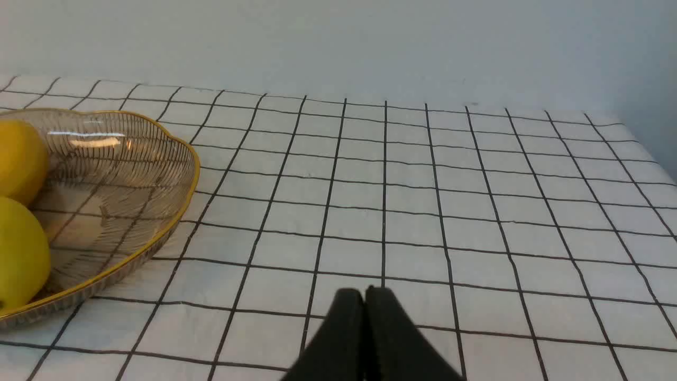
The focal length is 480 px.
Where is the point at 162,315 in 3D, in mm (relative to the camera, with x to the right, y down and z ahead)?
(-120, 75, 312)

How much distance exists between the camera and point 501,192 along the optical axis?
0.463 m

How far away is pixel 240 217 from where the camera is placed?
1.311 ft

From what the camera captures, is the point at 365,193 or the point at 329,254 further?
the point at 365,193

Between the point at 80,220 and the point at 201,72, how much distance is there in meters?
0.277

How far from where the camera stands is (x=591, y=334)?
0.332 metres

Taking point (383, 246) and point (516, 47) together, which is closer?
point (383, 246)

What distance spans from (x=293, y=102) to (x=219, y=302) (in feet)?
1.033

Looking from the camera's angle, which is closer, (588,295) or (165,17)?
(588,295)

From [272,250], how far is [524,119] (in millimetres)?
379

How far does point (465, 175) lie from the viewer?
482 millimetres

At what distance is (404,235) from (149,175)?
8.86 inches

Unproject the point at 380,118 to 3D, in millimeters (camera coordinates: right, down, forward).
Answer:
(38, -95, 564)

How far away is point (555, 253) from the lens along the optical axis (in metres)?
0.397

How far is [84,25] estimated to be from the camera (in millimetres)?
561

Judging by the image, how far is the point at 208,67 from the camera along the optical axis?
589 millimetres

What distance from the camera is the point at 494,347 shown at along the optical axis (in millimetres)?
315

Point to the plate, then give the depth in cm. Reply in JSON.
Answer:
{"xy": [159, 174], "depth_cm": 41.4}
